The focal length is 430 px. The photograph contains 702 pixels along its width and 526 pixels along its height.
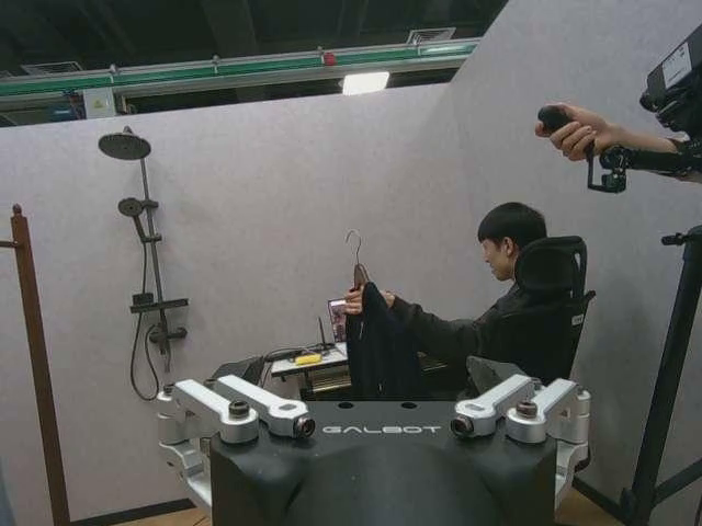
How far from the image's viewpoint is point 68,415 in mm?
2278

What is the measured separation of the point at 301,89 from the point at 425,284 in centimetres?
343.5

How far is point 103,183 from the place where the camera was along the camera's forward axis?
236.3 cm

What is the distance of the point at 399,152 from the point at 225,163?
102.0cm

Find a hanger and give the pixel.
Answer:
(357,258)

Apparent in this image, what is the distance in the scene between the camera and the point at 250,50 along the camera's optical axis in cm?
459.0

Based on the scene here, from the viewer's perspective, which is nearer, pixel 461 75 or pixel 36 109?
pixel 461 75

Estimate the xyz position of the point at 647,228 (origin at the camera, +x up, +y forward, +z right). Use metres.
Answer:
(0.117, 1.333, 0.947)

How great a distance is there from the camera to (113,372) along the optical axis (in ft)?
7.60

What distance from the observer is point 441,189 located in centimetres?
257.8

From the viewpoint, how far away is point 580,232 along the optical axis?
1.62 m

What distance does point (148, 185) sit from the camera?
94.15 inches

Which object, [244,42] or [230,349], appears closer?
[230,349]

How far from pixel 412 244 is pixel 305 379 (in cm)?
104.5

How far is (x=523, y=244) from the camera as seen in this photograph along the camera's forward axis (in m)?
1.37

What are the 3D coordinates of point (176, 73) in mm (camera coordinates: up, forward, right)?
(1815, 4024, -1603)

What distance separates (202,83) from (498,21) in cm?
305.2
